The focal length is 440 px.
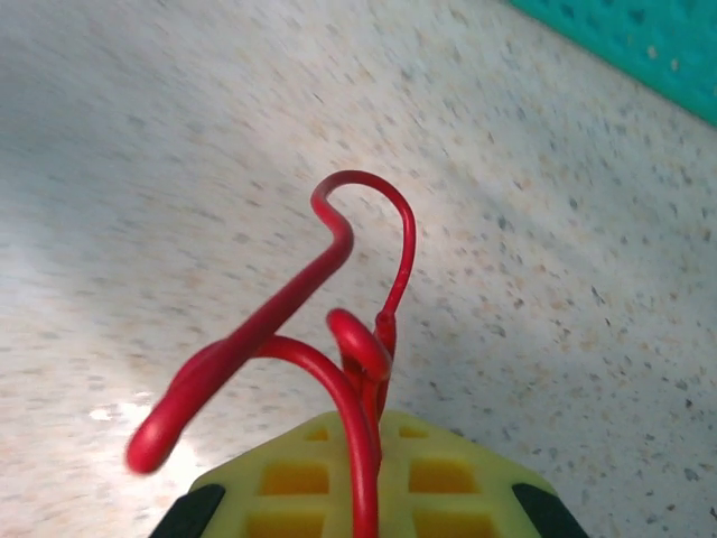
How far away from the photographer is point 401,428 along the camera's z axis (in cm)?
8.2

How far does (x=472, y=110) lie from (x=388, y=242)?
62 mm

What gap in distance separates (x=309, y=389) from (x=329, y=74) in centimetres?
12.5

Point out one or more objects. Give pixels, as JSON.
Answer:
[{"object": "teal plastic mesh basket", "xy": [661, 38]}, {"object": "thin red glossy cable", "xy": [281, 311]}]

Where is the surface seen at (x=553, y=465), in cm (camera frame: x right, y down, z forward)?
(6.1, 6.1, 13.8)

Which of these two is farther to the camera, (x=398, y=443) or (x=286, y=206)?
(x=286, y=206)

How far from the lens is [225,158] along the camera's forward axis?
0.175m

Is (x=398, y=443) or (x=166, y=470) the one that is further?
(x=166, y=470)

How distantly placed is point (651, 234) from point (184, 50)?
0.201 meters

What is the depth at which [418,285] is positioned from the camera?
0.155m

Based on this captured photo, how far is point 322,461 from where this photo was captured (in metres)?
0.071

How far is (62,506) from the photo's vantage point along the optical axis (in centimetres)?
15.1

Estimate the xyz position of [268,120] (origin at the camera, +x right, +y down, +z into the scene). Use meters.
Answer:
(-0.037, -0.062, 0.177)

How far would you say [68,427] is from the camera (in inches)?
6.17

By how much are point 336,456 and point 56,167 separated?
7.20 inches

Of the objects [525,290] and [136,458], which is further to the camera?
[525,290]

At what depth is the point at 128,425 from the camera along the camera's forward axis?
0.155 meters

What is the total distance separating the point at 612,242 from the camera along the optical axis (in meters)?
0.152
